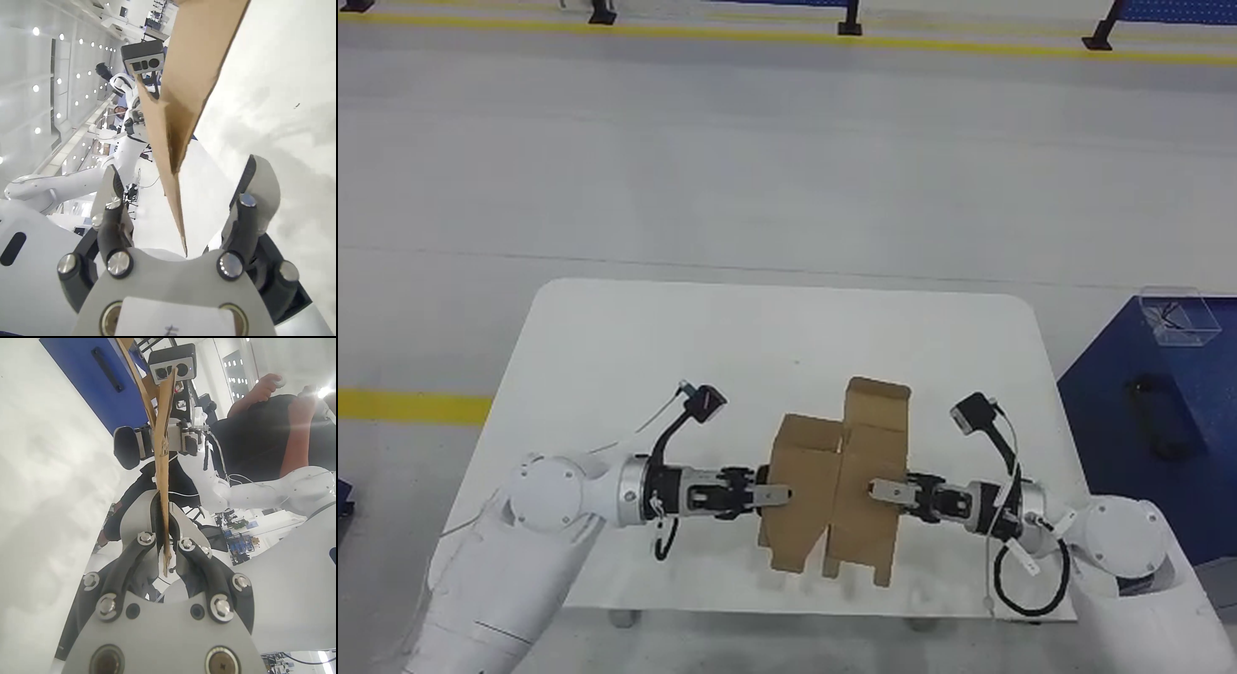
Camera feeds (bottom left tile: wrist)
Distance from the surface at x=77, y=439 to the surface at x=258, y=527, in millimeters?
6436
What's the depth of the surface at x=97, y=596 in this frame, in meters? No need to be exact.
0.06
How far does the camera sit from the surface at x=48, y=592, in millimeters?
213
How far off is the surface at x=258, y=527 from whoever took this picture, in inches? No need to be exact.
221
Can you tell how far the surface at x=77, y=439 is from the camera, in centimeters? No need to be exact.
39
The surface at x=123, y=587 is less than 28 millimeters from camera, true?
No
